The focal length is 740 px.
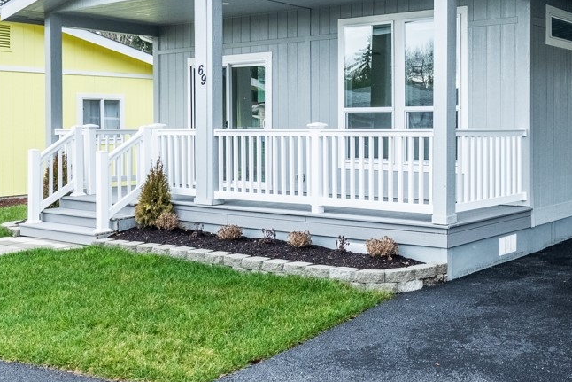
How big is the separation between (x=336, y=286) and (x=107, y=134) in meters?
5.16

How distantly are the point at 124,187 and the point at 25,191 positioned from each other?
19.7ft

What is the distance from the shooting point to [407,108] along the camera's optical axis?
28.6 ft

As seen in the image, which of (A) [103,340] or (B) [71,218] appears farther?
(B) [71,218]

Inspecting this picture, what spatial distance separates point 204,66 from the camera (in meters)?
8.58

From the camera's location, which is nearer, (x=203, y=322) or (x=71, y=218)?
(x=203, y=322)

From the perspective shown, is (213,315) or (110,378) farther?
(213,315)

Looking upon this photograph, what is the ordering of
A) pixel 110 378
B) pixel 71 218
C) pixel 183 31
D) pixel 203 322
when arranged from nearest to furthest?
pixel 110 378, pixel 203 322, pixel 71 218, pixel 183 31

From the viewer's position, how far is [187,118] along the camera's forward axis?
475 inches

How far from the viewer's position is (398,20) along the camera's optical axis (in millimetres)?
8896

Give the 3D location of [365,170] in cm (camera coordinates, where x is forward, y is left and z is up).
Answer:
(790, -86, 22)

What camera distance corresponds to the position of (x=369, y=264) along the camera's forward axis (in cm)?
701

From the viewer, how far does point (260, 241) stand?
27.2 ft

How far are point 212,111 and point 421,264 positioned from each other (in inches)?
123

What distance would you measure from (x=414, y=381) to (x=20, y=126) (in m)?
12.6

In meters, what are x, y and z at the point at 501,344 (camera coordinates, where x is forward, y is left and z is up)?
(5.11, -1.49, -1.05)

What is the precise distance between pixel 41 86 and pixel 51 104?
4.80 m

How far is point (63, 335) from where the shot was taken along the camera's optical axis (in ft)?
18.9

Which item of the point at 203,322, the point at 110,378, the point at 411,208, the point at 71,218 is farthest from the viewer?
the point at 71,218

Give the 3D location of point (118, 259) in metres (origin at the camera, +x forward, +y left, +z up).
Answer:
(8.37, 1.70, -0.67)

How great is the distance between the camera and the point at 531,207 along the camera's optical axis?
26.9 ft

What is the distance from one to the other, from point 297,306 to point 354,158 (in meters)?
2.74

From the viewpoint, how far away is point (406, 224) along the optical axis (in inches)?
278
